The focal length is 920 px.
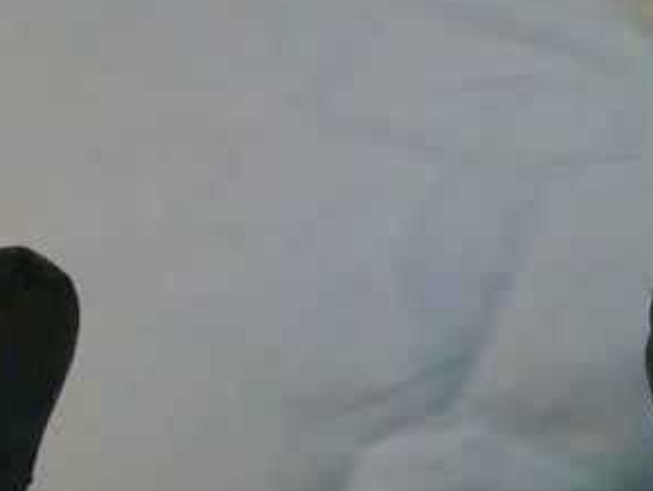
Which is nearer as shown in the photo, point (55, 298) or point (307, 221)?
point (55, 298)

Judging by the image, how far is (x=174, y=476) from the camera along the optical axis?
28.4cm

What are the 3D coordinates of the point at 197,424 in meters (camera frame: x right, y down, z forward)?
(-0.041, 0.057, 0.291)

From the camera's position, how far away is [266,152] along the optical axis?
14.00 inches

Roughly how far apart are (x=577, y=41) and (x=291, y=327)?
0.17 m

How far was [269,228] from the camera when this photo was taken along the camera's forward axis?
1.089 feet

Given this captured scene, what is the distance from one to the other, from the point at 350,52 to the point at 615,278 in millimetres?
146

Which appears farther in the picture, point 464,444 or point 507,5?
point 507,5

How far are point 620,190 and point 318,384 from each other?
0.424 feet

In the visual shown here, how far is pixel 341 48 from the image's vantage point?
39.1 cm

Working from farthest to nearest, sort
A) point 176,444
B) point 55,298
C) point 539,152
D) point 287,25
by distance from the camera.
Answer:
point 287,25, point 539,152, point 176,444, point 55,298

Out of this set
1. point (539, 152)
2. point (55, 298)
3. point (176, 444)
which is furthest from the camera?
point (539, 152)

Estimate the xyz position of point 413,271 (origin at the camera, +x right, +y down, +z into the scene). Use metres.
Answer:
(0.030, 0.009, 0.319)

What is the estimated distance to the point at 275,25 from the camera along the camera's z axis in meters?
0.41

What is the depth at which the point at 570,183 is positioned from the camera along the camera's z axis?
0.33 meters

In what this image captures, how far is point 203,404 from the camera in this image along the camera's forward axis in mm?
295

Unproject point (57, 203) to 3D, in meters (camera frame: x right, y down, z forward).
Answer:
(-0.104, -0.016, 0.350)

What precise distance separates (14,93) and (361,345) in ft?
0.66

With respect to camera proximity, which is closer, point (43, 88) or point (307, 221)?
point (307, 221)

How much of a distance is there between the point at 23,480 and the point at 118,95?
1.048ft

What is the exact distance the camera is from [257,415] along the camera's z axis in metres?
0.29

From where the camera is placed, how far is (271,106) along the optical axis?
1.219ft

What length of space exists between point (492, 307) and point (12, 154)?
0.20m
